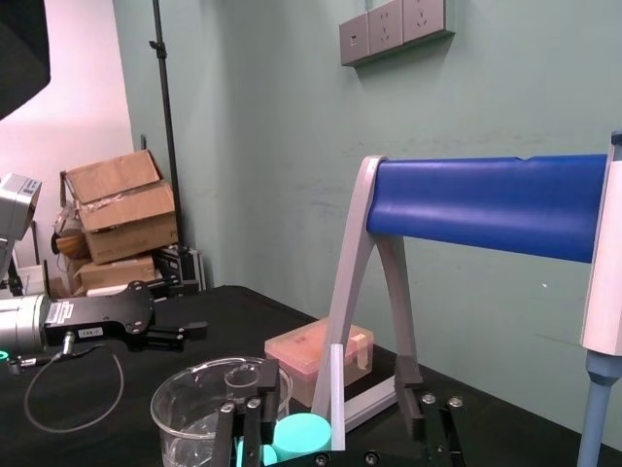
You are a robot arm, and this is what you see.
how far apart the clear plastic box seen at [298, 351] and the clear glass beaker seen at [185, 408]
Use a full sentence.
The distance from the clear plastic box seen at [298, 351] to the clear glass beaker seen at [185, 408] is 7.2 inches.
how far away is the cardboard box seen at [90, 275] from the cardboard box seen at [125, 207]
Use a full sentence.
distance from the cardboard box seen at [125, 207] to the cardboard box seen at [90, 275] is roughly 12.7 inches
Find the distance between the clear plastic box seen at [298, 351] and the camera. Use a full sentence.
Relative to the camera, the clear plastic box seen at [298, 351] sits at a depth of 17.7 inches.
